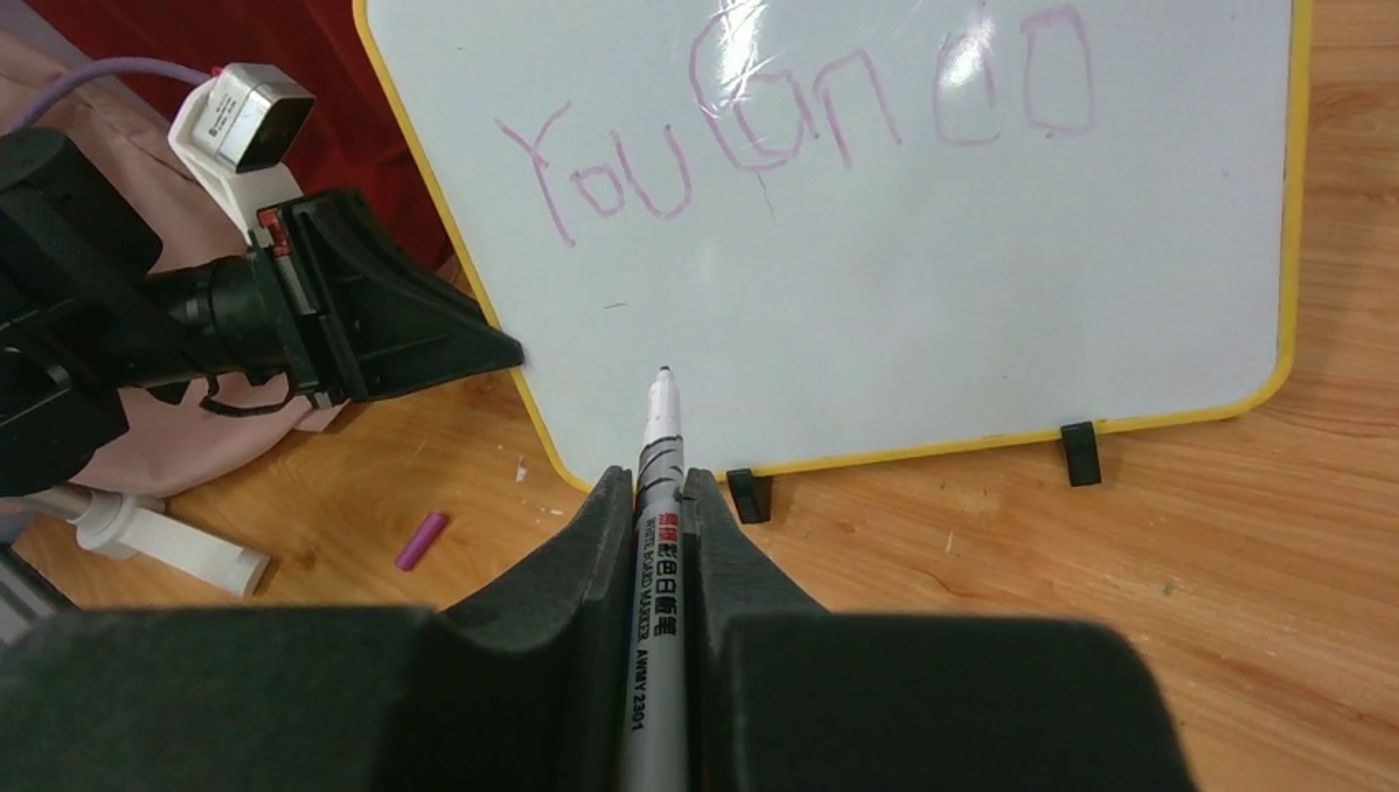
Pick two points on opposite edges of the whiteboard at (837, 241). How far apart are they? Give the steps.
Physical size ≈ 34.9 cm
Endpoints: (459, 241), (1295, 241)
Size in the image = 1295 − 459 = 836 px
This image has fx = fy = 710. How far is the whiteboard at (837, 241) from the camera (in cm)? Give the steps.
Distance from the camera = focal length × physical size / size in the image = 710 × 34.9 / 836 = 29.6 cm
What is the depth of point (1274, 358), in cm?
28.5
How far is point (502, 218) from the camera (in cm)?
33.1
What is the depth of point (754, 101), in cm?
29.1
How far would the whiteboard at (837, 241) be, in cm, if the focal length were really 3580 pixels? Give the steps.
Distance from the camera = focal length × physical size / size in the image = 3580 × 34.9 / 836 = 149.5 cm
